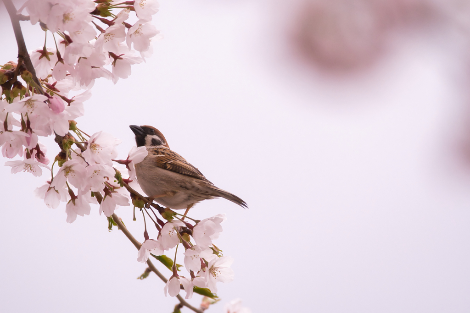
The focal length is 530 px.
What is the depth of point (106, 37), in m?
0.422
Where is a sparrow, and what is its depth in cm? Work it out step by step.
Position in the image: (172, 174)
Opposite edges: (129, 126), (247, 207)
Size in the image = sqrt((247 - 129)^2 + (207 - 126)^2) = 143 px
Real size ≈ 14.2 cm
Distance from the camera = focal length * real size / size in the image = 530 * 14.2 / 143 = 52.6 cm
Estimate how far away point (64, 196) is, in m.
0.457
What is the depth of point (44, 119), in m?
0.412
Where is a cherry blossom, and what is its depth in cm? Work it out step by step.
Position in the image: (26, 167)
Opposite edges: (4, 164), (50, 168)
Size in the image = sqrt((50 - 4)^2 + (168 - 164)^2) = 46 px
Real size ≈ 3.8 cm
Distance from the camera = focal length * real size / size in the image = 530 * 3.8 / 46 = 43.8 cm
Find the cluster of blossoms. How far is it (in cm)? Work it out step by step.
Position in the image: (194, 254)
Opposite edges: (145, 232), (231, 280)
Size in the image = sqrt((231 - 145)^2 + (280 - 232)^2) = 98 px
Real size ≈ 8.2 cm
Distance from the camera = focal length * real size / size in the image = 530 * 8.2 / 98 = 44.3 cm
